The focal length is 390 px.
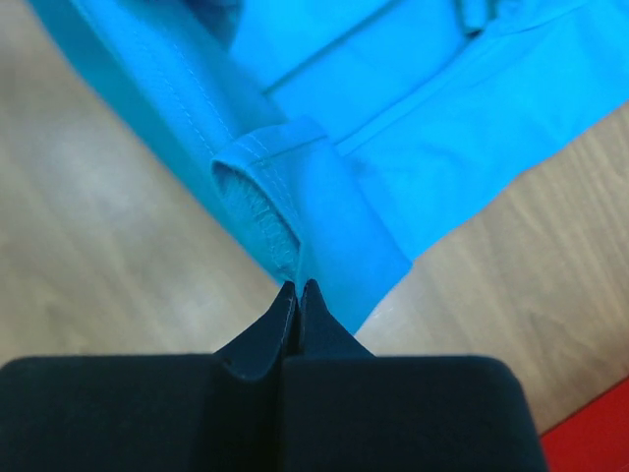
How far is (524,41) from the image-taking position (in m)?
0.241

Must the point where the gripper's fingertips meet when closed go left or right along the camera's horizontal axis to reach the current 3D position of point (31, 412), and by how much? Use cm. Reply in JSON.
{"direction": "left", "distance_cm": 1.7}

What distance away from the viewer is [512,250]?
0.873 ft

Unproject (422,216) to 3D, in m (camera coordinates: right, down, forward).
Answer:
(0.067, -0.014, 0.248)

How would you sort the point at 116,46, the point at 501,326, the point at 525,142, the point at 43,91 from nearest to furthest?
the point at 116,46 → the point at 43,91 → the point at 525,142 → the point at 501,326

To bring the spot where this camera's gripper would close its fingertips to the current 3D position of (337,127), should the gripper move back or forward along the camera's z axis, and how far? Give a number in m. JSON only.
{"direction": "forward", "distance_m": 0.089}

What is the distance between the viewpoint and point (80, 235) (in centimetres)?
23.7

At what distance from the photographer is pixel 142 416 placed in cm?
3.1

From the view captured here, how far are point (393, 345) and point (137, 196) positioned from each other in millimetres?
194

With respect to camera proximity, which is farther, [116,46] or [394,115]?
[394,115]

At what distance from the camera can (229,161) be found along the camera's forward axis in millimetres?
125

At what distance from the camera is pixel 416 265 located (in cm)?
26.0

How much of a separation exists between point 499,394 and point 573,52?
0.291 meters

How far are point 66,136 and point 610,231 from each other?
0.367 meters

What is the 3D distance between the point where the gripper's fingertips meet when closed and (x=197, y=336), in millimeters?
133

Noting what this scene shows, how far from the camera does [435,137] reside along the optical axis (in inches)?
9.56

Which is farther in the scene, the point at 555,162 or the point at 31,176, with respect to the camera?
the point at 555,162

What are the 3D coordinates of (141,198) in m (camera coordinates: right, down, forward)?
(-0.109, -0.025, 0.238)

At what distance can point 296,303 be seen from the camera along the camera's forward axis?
120 mm

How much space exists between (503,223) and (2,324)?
33.2 cm

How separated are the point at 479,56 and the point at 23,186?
0.292 metres

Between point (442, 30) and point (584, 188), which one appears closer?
point (442, 30)

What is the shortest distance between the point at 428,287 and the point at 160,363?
247mm

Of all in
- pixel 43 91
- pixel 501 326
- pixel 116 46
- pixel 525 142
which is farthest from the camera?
pixel 501 326

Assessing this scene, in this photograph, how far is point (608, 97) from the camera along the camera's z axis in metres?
0.252

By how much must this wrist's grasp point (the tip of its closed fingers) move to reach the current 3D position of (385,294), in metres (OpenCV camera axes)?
(0.050, 0.016, 0.098)

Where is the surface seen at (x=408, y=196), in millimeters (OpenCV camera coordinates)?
(58, -27, 245)
